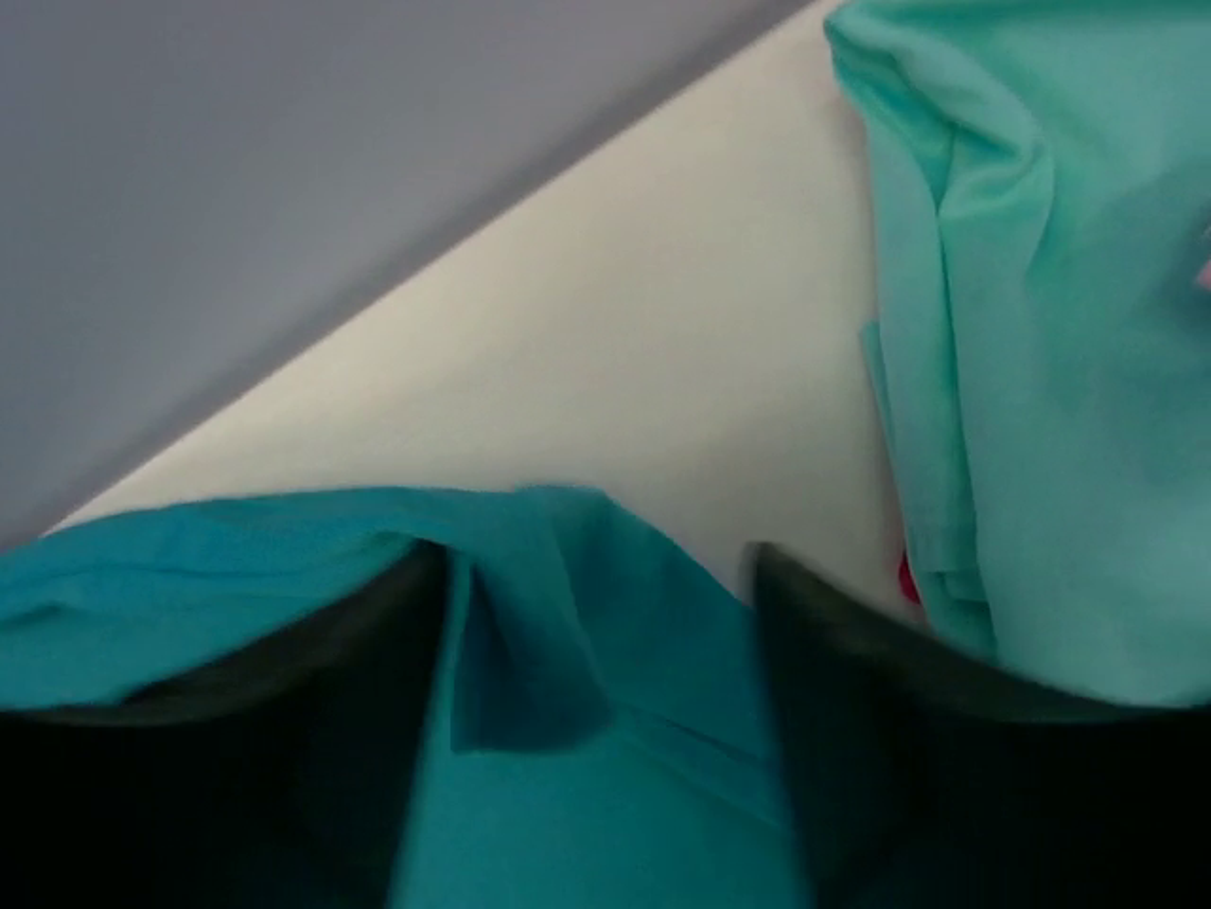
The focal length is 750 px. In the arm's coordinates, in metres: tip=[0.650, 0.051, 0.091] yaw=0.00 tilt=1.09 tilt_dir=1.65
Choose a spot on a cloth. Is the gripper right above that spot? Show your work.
Cloth: pixel (1041, 127)
Spot straight below the gripper: (625, 567)
Offset right in the image ≈ 0.108 m
Offset up in the image ≈ 0.103 m
Image right, in the arm's axes = (cos(yaw), sin(yaw)) = (cos(0.00), sin(0.00)) = (1.000, 0.000)
Image up, in the arm's axes = (-sin(yaw), cos(yaw)) = (0.000, 1.000)
Move = offset right × image right + offset up × image up = 0.108 × (1.000, 0.000) + 0.103 × (0.000, 1.000) = (0.108, 0.103) m
New position = tip + move = (0.650, 0.051) + (0.108, 0.103) = (0.758, 0.154) m
Length of the move = √(0.108² + 0.103²) = 0.149 m
Lined up (within 0.02 m)? 0.149 ≥ 0.02, so no
